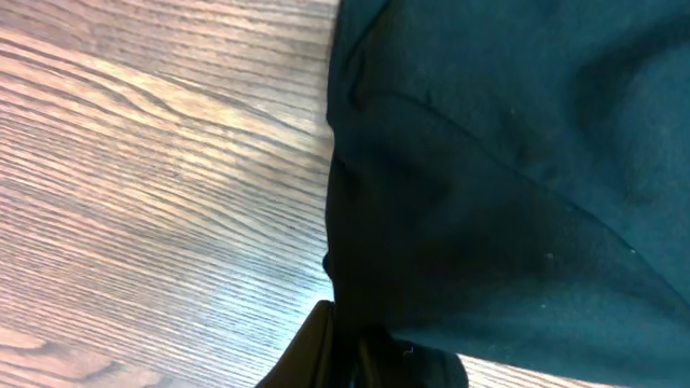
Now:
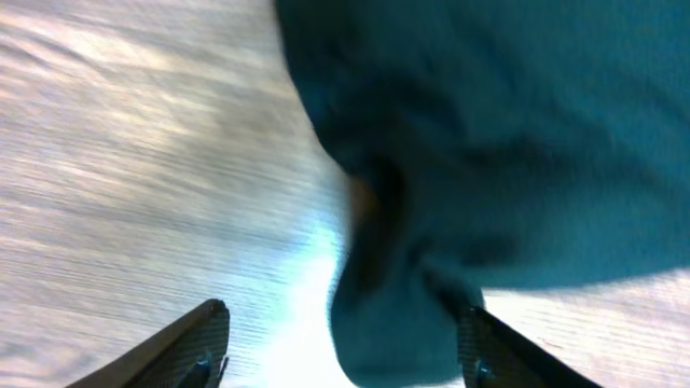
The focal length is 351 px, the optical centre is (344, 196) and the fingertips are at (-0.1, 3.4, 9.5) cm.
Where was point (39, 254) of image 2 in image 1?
[99, 268]
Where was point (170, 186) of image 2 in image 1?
[221, 222]
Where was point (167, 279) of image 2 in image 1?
[202, 303]
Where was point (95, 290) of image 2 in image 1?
[137, 304]
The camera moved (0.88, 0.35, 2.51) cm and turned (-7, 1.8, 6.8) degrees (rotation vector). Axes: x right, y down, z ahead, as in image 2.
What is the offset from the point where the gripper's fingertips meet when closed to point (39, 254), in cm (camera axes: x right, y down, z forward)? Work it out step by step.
Match in image 1: (99, 268)
Lens distortion: small
With the camera's turn undone = (99, 268) rotated by (7, -1.8, -6.8) degrees = (96, 254)
Shift in x = 96 - 39 = 57 px
Pixels from centre = 96 - 344 = -248 px
Depth = (focal length × move right - pixels from centre × move ahead) / shift = (351 × 0.88 - (-248) × 2.51) / 57 = (308.88 - (-622.48)) / 57 = 931.36 / 57 = 16.3 cm
Right of the camera ≈ -14.4 cm
Down from the camera ≈ 2.8 cm
Offset = (right, down, depth) - fingertips = (-14.4, 2.8, 16.3) - (-0.1, 3.4, 9.5) = (-14.3, -0.6, 6.8) cm
If I closed now, would that point be between the fingertips? no
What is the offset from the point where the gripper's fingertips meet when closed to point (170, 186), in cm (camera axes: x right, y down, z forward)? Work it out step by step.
Match in image 1: (221, 222)
Lens distortion: small
With the camera's turn undone = (221, 222) rotated by (7, -1.8, -6.8) degrees = (210, 194)
Shift in x = 210 - 170 = 40 px
Pixels from centre = 210 - 344 = -134 px
Depth = (focal length × move right - pixels from centre × move ahead) / shift = (351 × 0.88 - (-134) × 2.51) / 40 = (308.88 - (-336.34)) / 40 = 645.22 / 40 = 16.1 cm
Right of the camera = (x - centre x) × depth / focal length = (170 - 344) × 16.1 / 351 = -8.0 cm
Down from the camera = (y - centre y) × depth / focal length = (186 - 196) × 16.1 / 351 = -0.5 cm
Offset = (right, down, depth) - fingertips = (-8.0, -0.5, 16.1) - (-0.1, 3.4, 9.5) = (-7.9, -3.9, 6.6) cm
If I closed now, would that point be between the fingertips? no
